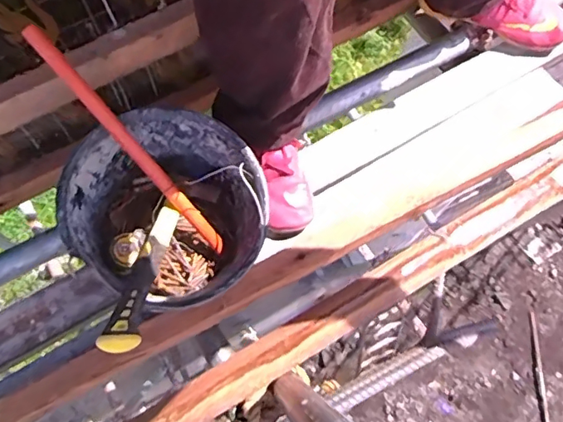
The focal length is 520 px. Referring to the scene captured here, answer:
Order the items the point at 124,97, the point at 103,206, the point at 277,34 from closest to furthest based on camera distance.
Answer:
the point at 277,34 < the point at 103,206 < the point at 124,97

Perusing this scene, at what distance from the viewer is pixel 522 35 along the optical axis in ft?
3.171

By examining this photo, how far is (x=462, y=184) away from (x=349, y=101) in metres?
0.252

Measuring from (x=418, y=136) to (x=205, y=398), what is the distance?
0.560 metres

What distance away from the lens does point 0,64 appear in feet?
2.362

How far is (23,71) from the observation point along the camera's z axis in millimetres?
743

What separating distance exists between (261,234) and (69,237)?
0.238 metres

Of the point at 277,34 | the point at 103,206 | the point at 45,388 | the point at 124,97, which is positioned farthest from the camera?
the point at 124,97

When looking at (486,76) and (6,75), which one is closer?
(6,75)

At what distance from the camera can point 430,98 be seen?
96.2 centimetres

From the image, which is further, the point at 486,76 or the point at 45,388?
the point at 486,76

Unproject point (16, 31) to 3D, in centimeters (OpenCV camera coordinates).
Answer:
(-35.4, -23.9, 69.3)

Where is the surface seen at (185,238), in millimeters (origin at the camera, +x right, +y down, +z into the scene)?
(-150, 43, 812)

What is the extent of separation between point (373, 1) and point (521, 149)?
16.26 inches

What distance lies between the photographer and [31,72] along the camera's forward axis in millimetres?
738

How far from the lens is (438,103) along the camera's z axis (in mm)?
955

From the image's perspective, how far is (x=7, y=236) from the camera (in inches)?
63.63

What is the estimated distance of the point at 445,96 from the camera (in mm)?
963

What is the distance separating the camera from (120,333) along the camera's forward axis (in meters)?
0.555

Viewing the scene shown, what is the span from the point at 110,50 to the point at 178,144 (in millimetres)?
166

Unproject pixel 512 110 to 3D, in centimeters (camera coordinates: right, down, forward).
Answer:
(41.5, -18.1, 93.4)

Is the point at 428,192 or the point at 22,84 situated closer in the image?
the point at 22,84

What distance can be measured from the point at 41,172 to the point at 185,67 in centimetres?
31.4
